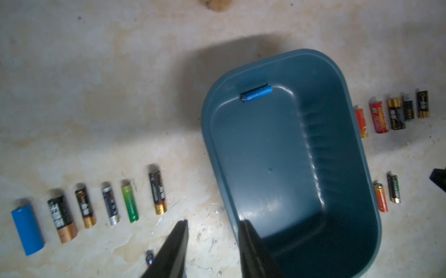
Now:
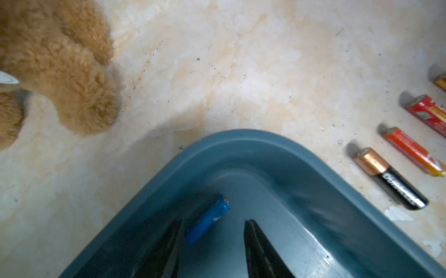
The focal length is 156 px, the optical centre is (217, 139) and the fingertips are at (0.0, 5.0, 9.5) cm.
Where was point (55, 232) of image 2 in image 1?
[162, 59]
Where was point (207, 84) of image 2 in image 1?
[289, 25]
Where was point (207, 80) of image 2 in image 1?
[291, 23]
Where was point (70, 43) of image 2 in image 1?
out of view
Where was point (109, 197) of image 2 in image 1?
[205, 57]
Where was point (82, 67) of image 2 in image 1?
out of view
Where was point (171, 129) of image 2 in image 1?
[257, 39]
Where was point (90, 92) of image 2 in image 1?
out of view
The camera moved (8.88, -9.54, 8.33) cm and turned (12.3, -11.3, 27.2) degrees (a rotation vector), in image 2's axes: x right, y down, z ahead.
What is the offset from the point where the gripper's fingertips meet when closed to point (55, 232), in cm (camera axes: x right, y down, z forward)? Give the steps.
In image 1: (162, 59)
Lens distortion: small
Without the rotation = (162, 59) rotated by (-12.3, 11.3, -27.2) degrees = (177, 122)
Shift in x = 177 - 55 = 122 px
Pixels from centre = 177 - 217 = -40 px
Depth = (focal length · move right - pixels from centre · move ahead) / shift = (156 · 8.88 - (-40) · 8.33) / 122 = (1385.28 - (-333.2)) / 122 = 1718.48 / 122 = 14.1 cm
Right of the camera ≈ -14.7 cm
Down from the camera ≈ 8.0 cm
From the fingertips = (right, down, depth) - fingertips = (-14.7, 8.0, 14.1) - (0.0, 5.0, 9.5) = (-14.7, 3.0, 4.6) cm
Between the fingers? no
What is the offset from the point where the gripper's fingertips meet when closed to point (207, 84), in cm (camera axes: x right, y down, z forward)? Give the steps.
In image 1: (289, 25)
Lens distortion: small, but non-square pixels can throw off triangulation
Depth by eye ≈ 15.7 cm
Right of the camera ≈ -1.1 cm
Down from the camera ≈ -5.2 cm
From the fingertips = (right, down, depth) - fingertips = (-1.1, -5.2, 15.7) - (0.0, 5.0, 9.5) = (-1.1, -10.2, 6.2) cm
Between the fingers? no
